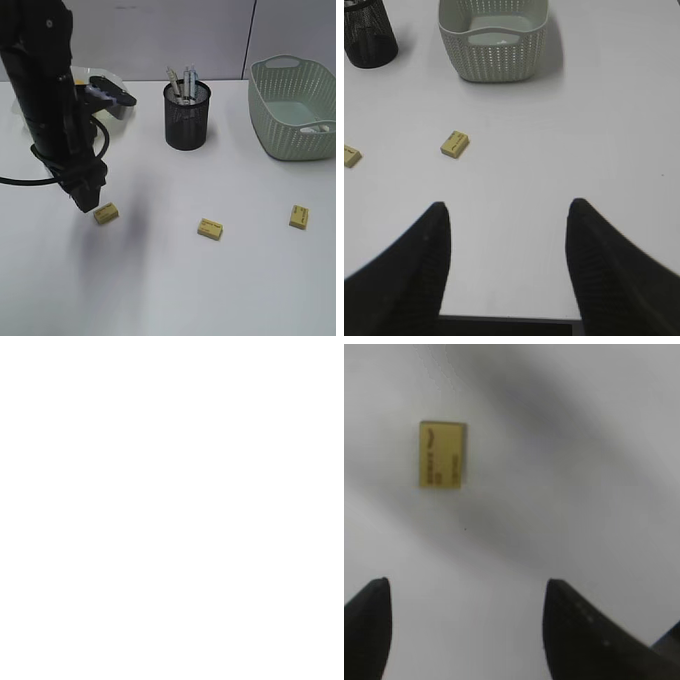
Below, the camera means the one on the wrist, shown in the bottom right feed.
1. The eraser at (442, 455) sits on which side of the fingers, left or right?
left
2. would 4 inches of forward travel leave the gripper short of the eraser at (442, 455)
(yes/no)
no
